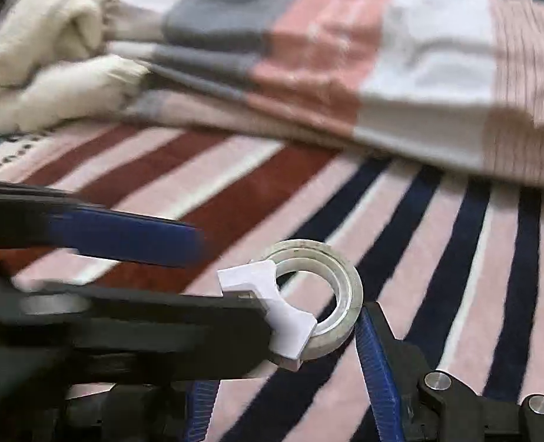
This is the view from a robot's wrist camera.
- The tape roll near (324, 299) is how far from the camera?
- Approximately 282 mm.
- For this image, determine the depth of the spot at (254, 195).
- Approximately 397 mm.
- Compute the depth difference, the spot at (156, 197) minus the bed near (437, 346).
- Approximately 155 mm.
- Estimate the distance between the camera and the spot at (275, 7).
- Approximately 494 mm.
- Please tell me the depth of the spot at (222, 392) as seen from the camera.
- Approximately 221 mm.
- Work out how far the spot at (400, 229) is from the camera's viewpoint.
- Approximately 350 mm.
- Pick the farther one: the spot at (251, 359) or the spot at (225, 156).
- The spot at (225, 156).
